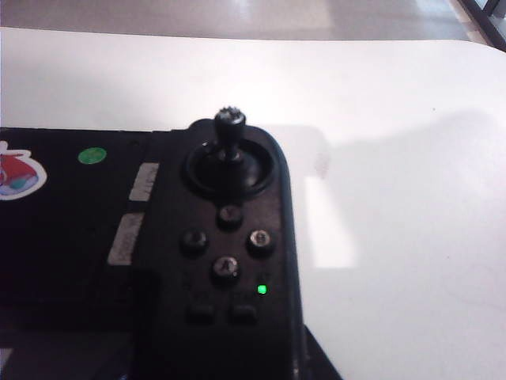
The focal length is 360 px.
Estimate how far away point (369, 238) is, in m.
0.153
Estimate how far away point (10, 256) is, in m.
0.102
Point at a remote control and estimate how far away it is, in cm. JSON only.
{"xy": [218, 312], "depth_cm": 7.9}
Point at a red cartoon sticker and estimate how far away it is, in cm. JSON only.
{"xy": [24, 176], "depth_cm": 12.1}
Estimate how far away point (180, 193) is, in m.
0.102
